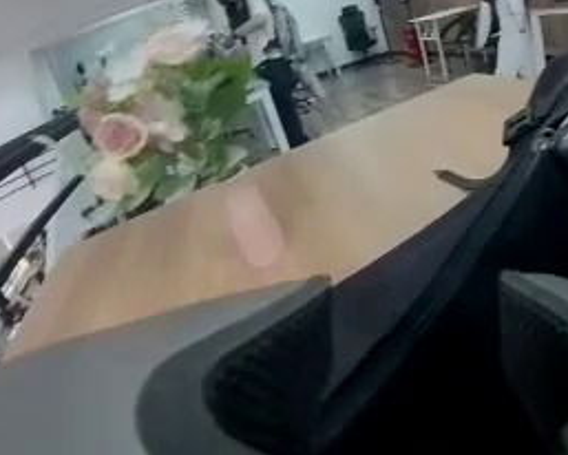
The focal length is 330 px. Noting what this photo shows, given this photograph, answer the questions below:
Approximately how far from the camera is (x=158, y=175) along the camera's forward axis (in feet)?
1.086

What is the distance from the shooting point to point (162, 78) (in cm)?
28.5

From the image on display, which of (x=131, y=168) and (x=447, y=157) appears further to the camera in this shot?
(x=447, y=157)

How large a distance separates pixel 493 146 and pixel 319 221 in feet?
1.005

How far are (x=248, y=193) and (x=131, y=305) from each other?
0.825 feet

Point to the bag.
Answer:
(434,283)

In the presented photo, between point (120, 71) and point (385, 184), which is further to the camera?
point (385, 184)

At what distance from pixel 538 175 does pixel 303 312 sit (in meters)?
0.123

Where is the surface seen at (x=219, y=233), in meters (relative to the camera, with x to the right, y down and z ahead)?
(-0.106, 0.010, 0.597)

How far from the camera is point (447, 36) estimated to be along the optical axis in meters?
3.004

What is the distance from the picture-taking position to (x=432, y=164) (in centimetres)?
49.7

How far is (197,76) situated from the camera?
317 mm

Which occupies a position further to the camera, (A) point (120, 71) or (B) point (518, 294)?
(A) point (120, 71)

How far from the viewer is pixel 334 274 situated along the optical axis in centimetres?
40.0

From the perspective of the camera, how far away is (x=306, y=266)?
43.4cm

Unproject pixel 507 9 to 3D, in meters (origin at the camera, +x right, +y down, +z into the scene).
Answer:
(1.435, -1.432, 1.557)

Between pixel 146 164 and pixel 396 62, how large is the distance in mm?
4993

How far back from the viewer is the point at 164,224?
71.6 centimetres
